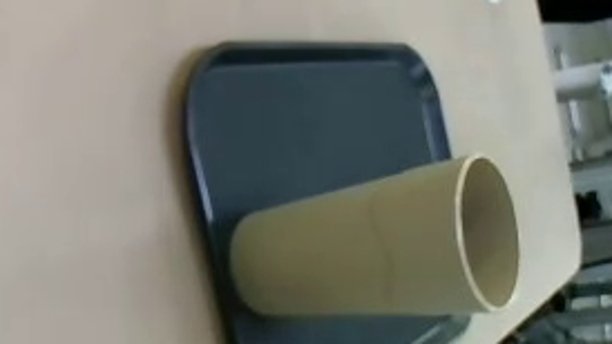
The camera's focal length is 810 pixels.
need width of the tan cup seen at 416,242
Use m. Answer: Around 0.071 m across.
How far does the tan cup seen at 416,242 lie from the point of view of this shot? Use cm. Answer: Looks like 40.6 cm.
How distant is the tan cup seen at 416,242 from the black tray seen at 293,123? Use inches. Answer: Looks like 7.5 in.
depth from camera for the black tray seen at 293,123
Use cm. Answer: Roughly 55.1 cm from the viewpoint.
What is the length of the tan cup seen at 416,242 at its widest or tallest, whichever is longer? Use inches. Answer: Somewhere around 6.7 in.
